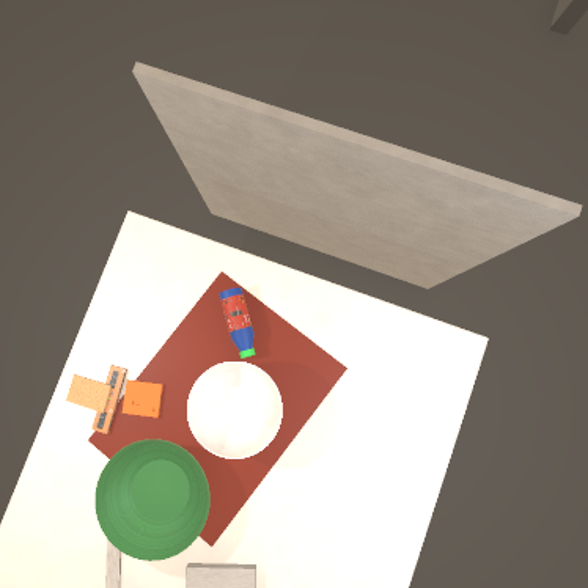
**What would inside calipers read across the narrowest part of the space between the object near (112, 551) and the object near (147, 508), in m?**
~0.037 m.

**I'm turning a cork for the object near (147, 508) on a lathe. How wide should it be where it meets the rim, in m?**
~0.215 m.

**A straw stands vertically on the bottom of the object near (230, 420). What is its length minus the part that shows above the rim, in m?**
~0.083 m.

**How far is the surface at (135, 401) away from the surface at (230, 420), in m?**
~0.196 m.

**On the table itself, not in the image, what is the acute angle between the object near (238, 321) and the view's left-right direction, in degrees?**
~74 deg.

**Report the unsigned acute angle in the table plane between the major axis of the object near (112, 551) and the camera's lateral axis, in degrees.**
~90 deg.

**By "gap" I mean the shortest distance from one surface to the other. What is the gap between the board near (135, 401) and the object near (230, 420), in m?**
~0.088 m.

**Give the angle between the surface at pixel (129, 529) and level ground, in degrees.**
~47 deg.

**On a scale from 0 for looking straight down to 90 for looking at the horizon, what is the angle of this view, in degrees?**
~7 deg.

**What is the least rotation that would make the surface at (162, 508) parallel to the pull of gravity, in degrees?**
~90 deg.

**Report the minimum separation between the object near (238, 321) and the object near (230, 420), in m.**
~0.018 m.

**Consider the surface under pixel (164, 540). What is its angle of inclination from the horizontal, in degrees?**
~47 deg.

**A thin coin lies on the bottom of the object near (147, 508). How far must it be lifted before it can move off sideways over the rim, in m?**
~0.060 m.

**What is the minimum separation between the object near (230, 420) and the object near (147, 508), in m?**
~0.031 m.

